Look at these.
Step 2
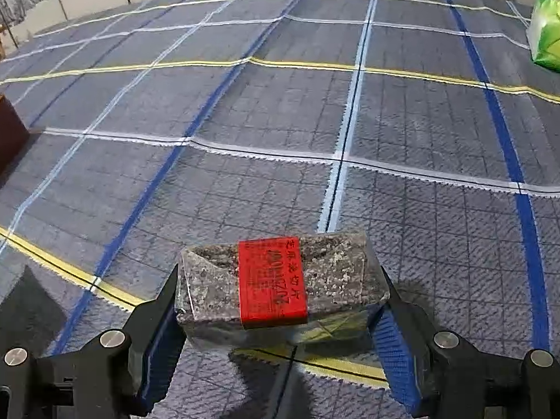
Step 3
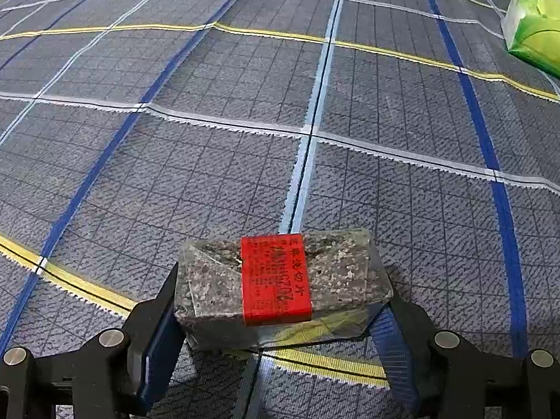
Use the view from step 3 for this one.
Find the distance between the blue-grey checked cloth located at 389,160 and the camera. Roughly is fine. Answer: about 0.17 m
